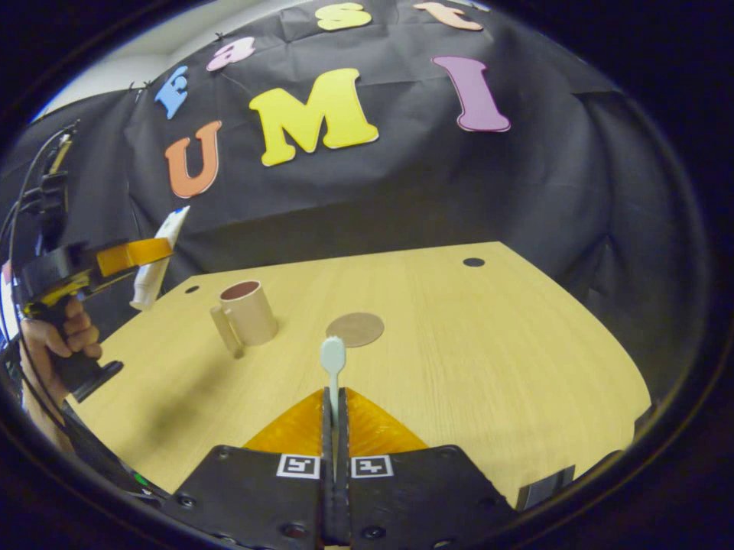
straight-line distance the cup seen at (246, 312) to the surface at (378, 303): 23.9 cm
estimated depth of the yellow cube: yellow cube not visible
